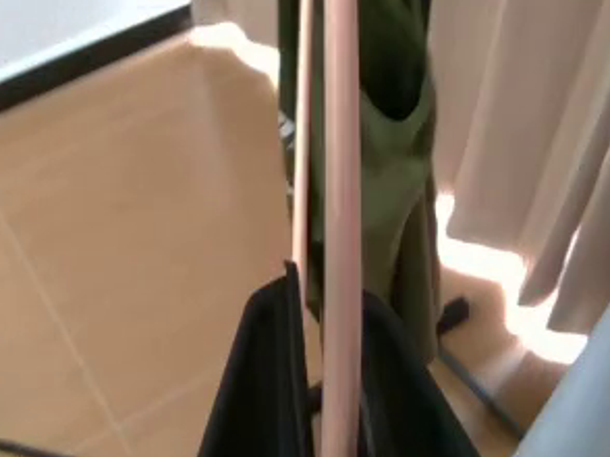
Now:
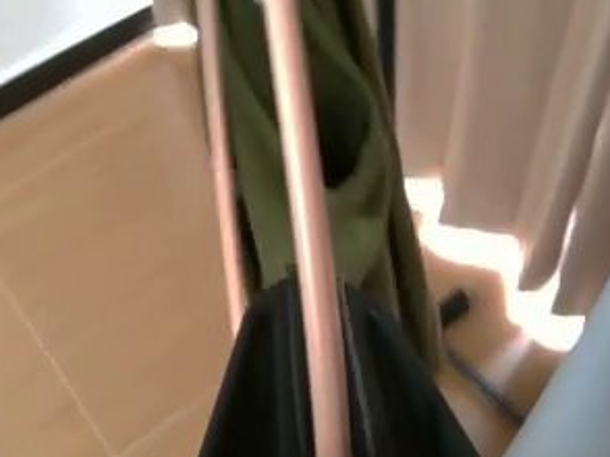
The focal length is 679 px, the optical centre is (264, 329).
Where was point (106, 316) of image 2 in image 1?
[120, 293]
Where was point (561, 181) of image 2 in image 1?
[567, 199]
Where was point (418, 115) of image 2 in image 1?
[439, 127]
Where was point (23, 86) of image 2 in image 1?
[61, 69]
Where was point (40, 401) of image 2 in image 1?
[47, 367]
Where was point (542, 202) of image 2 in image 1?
[546, 223]
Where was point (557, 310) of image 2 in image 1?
[552, 325]
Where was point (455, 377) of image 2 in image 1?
[451, 380]
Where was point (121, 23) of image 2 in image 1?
[161, 18]
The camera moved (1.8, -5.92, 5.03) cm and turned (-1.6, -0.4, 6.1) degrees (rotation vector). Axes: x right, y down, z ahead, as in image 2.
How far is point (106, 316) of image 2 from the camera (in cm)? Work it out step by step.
In image 1: (120, 293)
Lens distortion: small
Without the rotation = (120, 293) rotated by (1.6, 0.4, -6.1) degrees = (121, 289)
Parallax in y = 289 − 316 = -27 px
Pixels from centre = 289 − 329 = -40 px
Depth = (focal length × move down − pixels from centre × move ahead) ÷ parallax = (679 × (-5.92) − (-40) × 5.03) ÷ (-27) = (-4019.68 − (-201.2)) ÷ (-27) = -3818.48 ÷ (-27) = 141.4 cm
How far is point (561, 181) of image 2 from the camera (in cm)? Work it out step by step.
In image 1: (567, 199)
Lens distortion: small
Without the rotation = (567, 199) rotated by (1.6, 0.4, -6.1) degrees = (558, 147)
Parallax in y = 147 − 181 = -34 px
Pixels from centre = 147 − 329 = -182 px
Depth = (focal length × move down − pixels from centre × move ahead) ÷ parallax = (679 × (-5.92) − (-182) × 5.03) ÷ (-34) = (-4019.68 − (-915.46)) ÷ (-34) = -3104.22 ÷ (-34) = 91.3 cm
